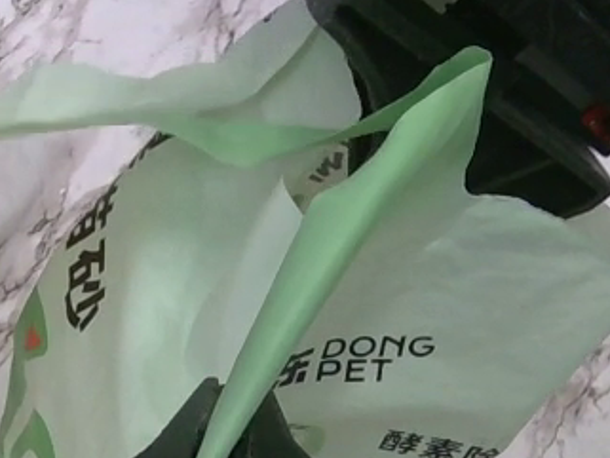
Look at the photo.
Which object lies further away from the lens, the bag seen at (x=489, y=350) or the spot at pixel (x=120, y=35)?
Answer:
the spot at pixel (x=120, y=35)
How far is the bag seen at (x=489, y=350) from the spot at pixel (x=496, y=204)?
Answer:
about 4.4 centimetres
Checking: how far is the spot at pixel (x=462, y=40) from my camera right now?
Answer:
about 15.8 centimetres
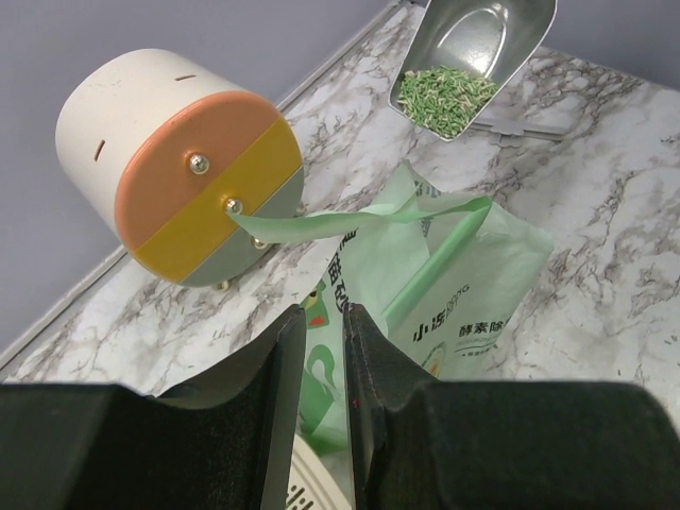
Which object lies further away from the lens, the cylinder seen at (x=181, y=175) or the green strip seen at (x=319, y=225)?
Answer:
the cylinder
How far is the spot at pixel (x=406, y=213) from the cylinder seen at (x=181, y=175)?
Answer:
about 24.6 centimetres
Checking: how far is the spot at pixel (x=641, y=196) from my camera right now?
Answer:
about 51.5 centimetres
